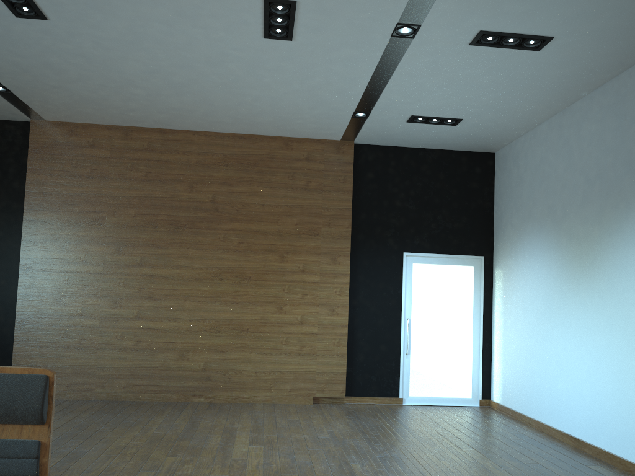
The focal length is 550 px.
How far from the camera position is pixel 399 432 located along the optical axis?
20.0 feet

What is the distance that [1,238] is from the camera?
738 cm

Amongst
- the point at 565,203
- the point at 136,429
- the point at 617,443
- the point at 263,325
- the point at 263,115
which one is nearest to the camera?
the point at 617,443

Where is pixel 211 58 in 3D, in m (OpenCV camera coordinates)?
(-1.03, -1.98, 5.31)

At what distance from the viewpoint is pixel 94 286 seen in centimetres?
736

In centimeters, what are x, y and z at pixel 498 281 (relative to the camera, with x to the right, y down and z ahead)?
(258, 25, 782)

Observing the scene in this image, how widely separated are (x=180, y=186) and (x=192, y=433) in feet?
11.3

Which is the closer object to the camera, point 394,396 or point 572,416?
point 572,416

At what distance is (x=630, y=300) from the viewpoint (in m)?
5.01

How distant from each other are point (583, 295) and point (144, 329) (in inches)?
212

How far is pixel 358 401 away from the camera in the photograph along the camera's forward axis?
768 cm

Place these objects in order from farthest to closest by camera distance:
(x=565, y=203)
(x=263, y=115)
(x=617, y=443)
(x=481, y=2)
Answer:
(x=263, y=115), (x=565, y=203), (x=617, y=443), (x=481, y=2)

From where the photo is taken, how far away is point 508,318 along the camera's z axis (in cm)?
745

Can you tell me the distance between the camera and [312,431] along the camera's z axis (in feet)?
19.7

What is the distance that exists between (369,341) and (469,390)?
1.62m

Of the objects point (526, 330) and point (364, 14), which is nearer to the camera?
point (364, 14)

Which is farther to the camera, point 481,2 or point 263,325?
point 263,325

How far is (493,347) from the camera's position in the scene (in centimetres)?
788

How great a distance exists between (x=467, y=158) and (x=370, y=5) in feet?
14.0

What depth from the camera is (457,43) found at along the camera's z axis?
481 cm

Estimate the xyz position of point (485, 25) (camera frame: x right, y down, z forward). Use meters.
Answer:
(1.37, -1.94, 4.49)

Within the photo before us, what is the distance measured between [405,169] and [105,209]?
4.24 meters

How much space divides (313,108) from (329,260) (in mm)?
2135
